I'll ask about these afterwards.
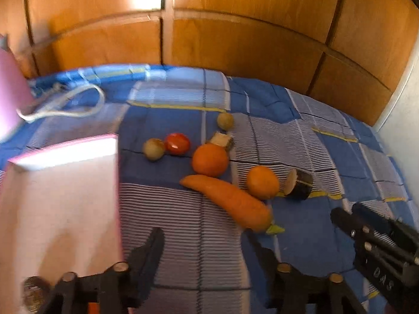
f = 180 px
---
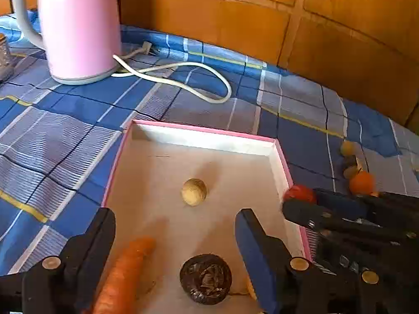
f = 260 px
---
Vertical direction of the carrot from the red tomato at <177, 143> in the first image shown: down
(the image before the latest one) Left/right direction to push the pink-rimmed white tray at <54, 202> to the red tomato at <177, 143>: right.
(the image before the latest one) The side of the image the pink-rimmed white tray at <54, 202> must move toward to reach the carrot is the right.
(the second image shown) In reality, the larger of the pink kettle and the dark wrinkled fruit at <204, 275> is the pink kettle.
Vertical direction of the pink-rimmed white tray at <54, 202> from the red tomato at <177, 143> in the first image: down
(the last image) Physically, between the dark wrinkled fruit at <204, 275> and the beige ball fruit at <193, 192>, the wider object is the dark wrinkled fruit.
